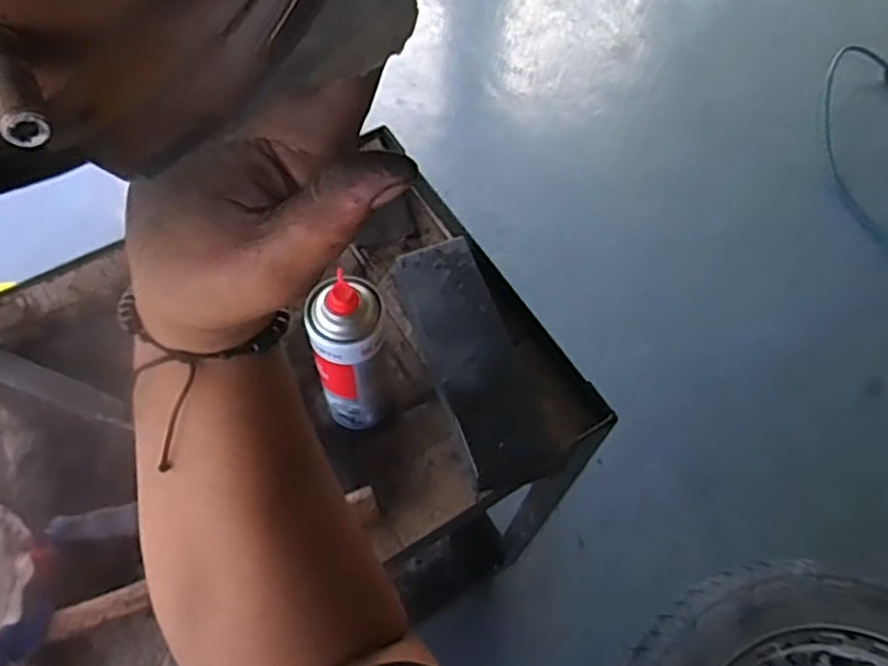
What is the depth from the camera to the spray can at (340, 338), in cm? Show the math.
Edge pixels: (341, 268), (350, 429)
Real size across the view ≈ 14.8 cm
Apparent size = √((350 - 341)² + (429 - 268)²) = 161 px
Focal length ≈ 690 px
Distance = focal length × real size / apparent size = 690 × 14.8 / 161 = 63.4 cm
